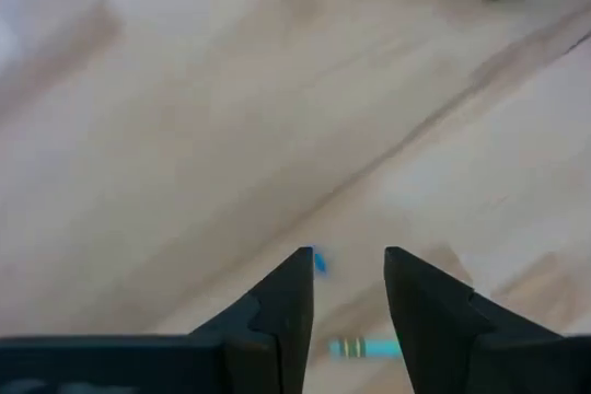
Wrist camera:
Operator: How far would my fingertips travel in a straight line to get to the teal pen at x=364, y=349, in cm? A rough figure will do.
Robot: 13cm
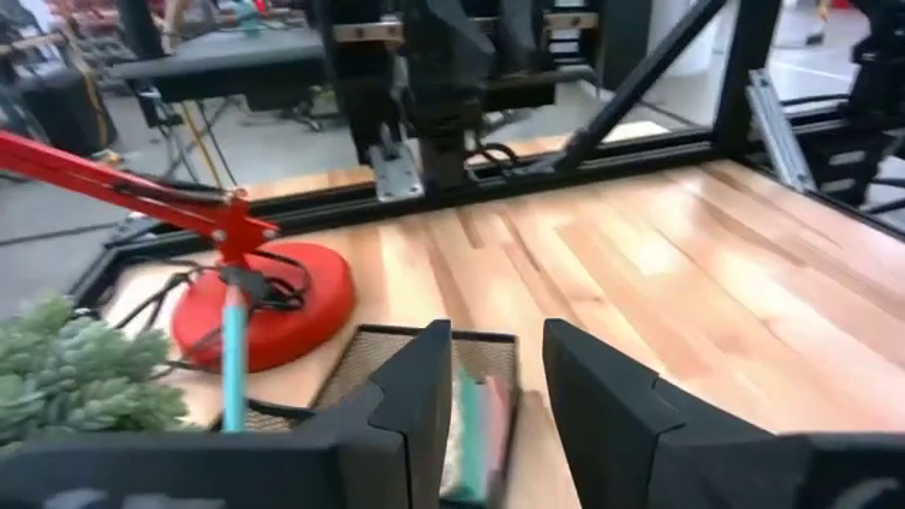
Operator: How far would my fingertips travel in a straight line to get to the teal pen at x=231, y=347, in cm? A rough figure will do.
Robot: 12cm
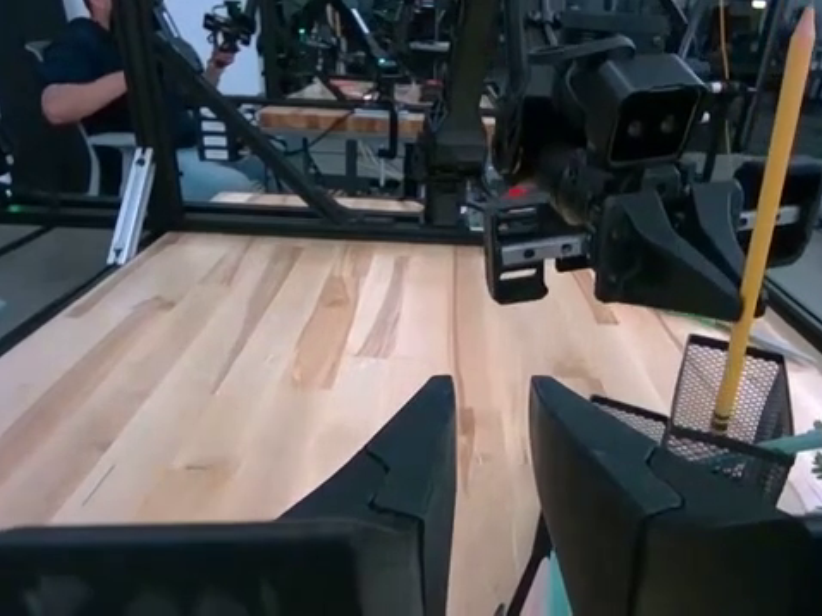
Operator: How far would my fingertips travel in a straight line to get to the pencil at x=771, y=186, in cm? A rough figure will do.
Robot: 16cm
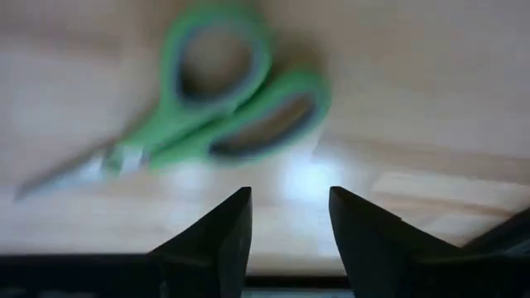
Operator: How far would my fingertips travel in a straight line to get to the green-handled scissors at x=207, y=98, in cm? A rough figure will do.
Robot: 6cm
